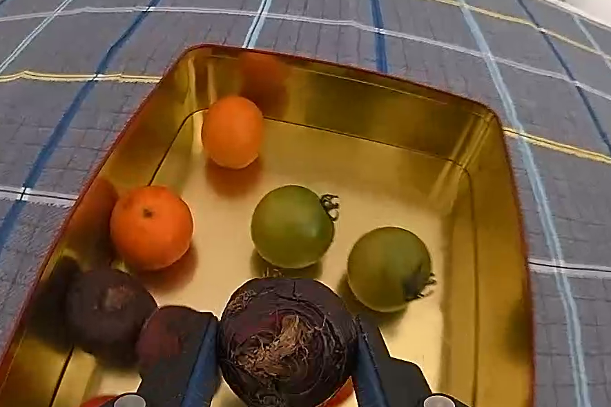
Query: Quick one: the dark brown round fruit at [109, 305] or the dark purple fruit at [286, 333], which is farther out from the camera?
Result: the dark brown round fruit
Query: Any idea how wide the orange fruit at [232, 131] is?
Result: 3.1 centimetres
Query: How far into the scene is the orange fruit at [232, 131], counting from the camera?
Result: 20.8 centimetres
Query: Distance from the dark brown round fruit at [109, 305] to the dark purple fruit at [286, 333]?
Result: 8.5 centimetres
